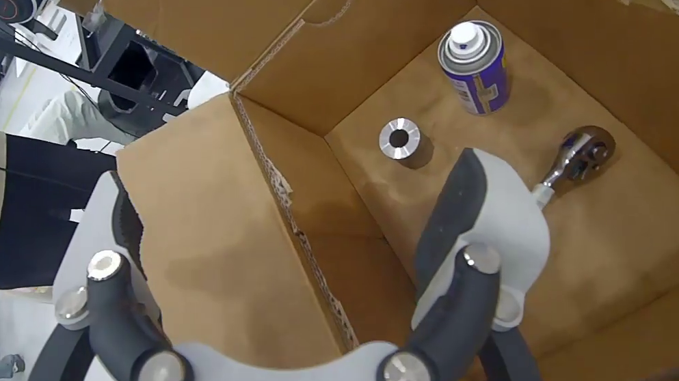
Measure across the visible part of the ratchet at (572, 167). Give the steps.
True span ~ 2.8 cm
Opposite edges: (557, 154), (585, 179)
Apparent span = sqrt((585 - 557)**2 + (179 - 154)**2) = 38 px
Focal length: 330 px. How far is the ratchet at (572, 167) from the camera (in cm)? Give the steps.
Depth = focal length * true span / apparent span = 330 * 2.8 / 38 = 24.3 cm
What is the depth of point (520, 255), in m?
0.074
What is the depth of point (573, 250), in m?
0.250
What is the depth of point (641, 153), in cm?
23.6
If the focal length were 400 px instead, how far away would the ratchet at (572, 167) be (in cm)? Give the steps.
Depth = focal length * true span / apparent span = 400 * 2.8 / 38 = 29.5 cm
